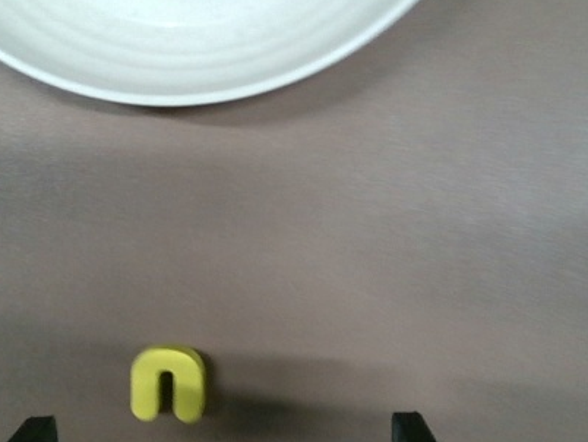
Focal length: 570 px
1. If you measured straight from the spot at (430,160) to the spot at (186,426) with a ruler, what would you get?
~12.5cm
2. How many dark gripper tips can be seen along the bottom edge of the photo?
Two dark gripper tips can be seen.
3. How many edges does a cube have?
A cube has twelve edges.
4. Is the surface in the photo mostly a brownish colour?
Yes, the surface is mostly a greyish brown.
5. Distance of the spot at (451,122) relative to the small yellow letter at (168,362)?
~12.4cm
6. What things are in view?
A white dish, a yellow n-shaped piece, two dark gripper tips and a brownish surface.
